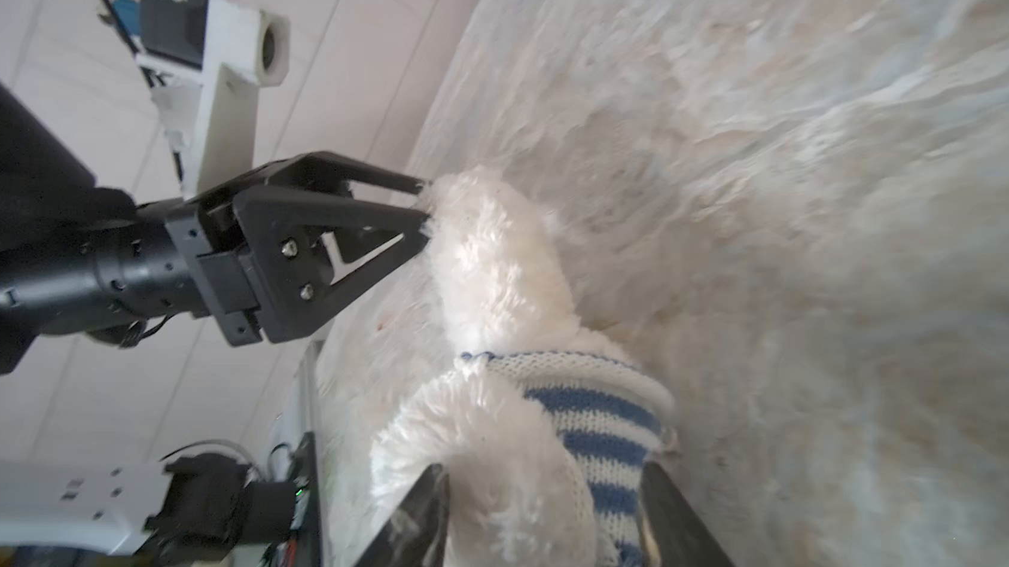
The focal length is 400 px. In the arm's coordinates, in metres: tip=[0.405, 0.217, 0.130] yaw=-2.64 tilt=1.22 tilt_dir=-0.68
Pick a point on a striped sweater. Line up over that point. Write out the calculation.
Striped sweater: pixel (605, 404)
Where the gripper would land: (571, 491)
Error right in the image ≈ 0.002 m
Error up in the image ≈ 0.023 m
Image right, in the arm's axes = (cos(yaw), sin(yaw)) = (cos(-2.64), sin(-2.64)) = (-0.877, -0.481)
Image up, in the arm's axes = (-sin(yaw), cos(yaw)) = (0.481, -0.877)
Move = error right × image right + error up × image up = 0.002 × (-0.877, -0.481) + 0.023 × (0.481, -0.877) = (0.009, -0.021) m
Target = tip + move = (0.405, 0.217) + (0.009, -0.021) = (0.414, 0.196) m
Length of the move = √(0.009² + (-0.021)²) = 0.023 m
Lined up before the move (within 0.02 m)? 0.023 ≥ 0.02, so no
